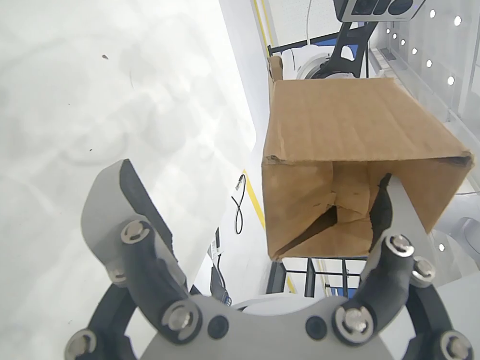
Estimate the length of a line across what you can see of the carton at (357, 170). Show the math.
Actual size ≈ 8.6 cm
Edges: (262, 160), (462, 183)
Size in pixels = √((462 − 262)² + (183 − 160)²) = 201 px
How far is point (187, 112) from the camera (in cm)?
38.3
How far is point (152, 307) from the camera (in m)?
0.058
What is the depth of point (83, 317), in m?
0.207
